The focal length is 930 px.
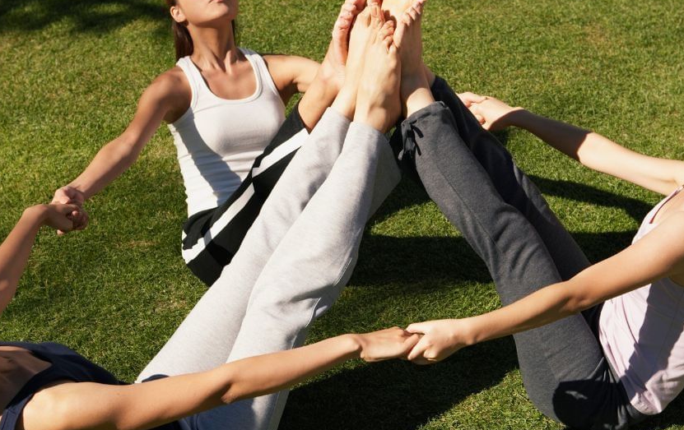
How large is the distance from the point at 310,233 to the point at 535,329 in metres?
0.78

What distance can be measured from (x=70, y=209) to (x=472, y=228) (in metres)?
1.42

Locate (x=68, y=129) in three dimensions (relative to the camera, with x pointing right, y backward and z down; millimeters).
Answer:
(-1560, -5305, -488)

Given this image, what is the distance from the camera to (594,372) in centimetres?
295

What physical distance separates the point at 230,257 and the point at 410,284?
81cm

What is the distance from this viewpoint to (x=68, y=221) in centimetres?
325

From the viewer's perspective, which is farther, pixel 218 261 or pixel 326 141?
pixel 218 261

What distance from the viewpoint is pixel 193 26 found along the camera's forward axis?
3.96 metres

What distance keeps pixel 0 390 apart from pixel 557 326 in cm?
167

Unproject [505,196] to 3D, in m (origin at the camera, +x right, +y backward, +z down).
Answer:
(0.56, -3.16, -0.06)

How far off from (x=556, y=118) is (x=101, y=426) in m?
3.51

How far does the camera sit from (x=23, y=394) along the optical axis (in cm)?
238

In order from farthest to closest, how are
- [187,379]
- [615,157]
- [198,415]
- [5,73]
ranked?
[5,73], [615,157], [198,415], [187,379]

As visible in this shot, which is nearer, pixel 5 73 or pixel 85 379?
pixel 85 379

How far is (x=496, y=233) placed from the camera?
2.87 metres

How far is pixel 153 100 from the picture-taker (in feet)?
12.4

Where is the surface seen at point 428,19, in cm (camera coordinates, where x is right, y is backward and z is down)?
(58, -628, -132)

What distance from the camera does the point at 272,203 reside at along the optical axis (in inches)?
122

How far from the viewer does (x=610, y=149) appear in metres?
3.58

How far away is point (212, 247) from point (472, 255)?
1217 mm

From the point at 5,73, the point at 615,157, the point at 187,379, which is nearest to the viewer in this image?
the point at 187,379

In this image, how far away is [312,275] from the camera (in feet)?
9.22

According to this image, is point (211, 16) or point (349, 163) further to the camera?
point (211, 16)
